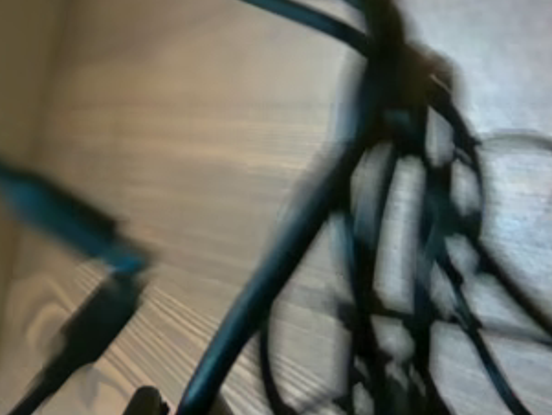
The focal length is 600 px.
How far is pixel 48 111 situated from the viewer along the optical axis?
81.4 centimetres

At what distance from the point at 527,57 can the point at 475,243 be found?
9.4cm

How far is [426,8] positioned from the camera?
1.179 ft

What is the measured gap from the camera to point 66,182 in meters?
0.727

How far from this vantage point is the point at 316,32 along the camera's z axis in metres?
0.419

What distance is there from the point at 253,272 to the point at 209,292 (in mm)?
56

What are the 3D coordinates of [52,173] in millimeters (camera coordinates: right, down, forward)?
(-304, -46, 772)

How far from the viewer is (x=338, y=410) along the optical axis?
1.187 ft

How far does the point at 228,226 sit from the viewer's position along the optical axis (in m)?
0.467

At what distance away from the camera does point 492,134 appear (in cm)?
31.9

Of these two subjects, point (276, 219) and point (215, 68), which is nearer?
point (276, 219)

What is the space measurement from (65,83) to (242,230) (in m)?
0.465

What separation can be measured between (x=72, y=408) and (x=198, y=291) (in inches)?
10.12

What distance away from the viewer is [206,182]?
0.497 metres

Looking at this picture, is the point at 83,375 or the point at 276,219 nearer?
the point at 276,219

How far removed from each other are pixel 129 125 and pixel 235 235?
232 millimetres

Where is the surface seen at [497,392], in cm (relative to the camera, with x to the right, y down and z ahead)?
(10.2, 8.6, 29.8)

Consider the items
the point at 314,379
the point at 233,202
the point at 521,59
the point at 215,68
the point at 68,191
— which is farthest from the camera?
the point at 68,191

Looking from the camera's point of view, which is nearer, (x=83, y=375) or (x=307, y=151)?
(x=307, y=151)

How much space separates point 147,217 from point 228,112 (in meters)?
0.142

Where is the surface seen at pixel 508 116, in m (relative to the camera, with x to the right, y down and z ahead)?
(0.113, -0.045, 0.314)

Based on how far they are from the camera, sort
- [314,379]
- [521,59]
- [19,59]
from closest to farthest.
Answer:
[521,59], [314,379], [19,59]

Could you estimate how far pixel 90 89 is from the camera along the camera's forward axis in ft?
2.345
